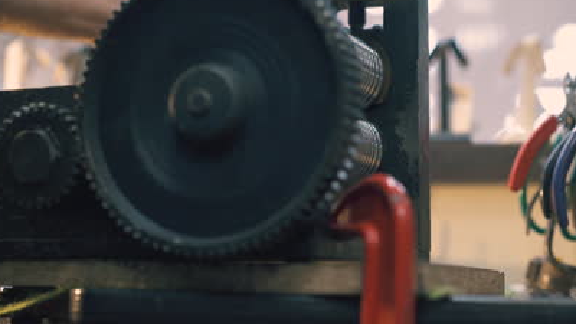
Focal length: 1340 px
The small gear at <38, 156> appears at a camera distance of 899 mm.
